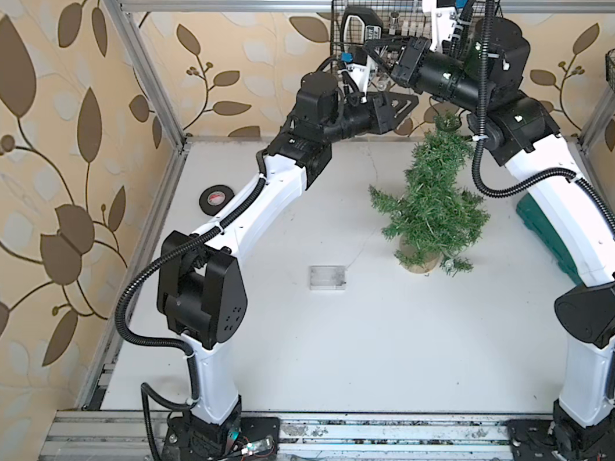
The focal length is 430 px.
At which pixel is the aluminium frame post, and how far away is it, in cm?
(164, 125), 120.2 cm
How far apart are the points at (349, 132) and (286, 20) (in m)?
0.435
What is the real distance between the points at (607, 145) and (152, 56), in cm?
123.9
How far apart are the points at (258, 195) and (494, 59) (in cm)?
33.8
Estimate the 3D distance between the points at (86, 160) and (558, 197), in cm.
86.9
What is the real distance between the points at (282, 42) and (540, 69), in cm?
65.3
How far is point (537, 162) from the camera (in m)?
0.516
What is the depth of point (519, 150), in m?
0.514
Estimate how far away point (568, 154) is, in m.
0.526
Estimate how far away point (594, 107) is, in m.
1.178
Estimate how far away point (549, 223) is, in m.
0.530
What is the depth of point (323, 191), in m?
0.911
